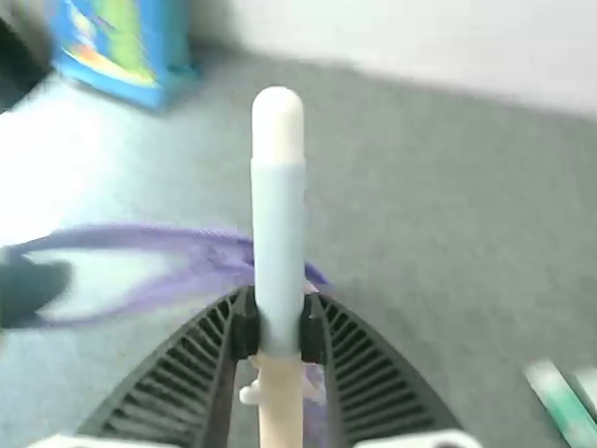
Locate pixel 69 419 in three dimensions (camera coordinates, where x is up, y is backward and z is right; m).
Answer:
(-0.144, -0.342, -0.169)

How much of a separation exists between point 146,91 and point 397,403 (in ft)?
1.773

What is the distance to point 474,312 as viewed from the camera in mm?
331

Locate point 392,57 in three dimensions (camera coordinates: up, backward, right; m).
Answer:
(0.181, -0.496, 0.102)

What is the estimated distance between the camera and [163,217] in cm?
45.4

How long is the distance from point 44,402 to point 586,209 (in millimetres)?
452

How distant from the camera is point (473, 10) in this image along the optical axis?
41.7cm

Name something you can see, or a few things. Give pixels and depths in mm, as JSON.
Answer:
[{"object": "stick", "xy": [279, 208], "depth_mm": 113}]

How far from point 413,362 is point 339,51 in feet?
1.191

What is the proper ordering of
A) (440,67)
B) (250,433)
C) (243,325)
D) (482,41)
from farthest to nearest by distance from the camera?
1. (440,67)
2. (482,41)
3. (250,433)
4. (243,325)

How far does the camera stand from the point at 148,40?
0.528 metres

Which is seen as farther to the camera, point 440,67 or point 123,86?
point 123,86

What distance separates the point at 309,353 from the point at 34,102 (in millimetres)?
661

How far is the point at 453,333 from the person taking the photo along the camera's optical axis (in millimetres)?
324

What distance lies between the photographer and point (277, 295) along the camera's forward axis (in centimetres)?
12.1

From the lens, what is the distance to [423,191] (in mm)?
411

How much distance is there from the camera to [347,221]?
406 mm

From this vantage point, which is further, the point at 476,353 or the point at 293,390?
the point at 476,353
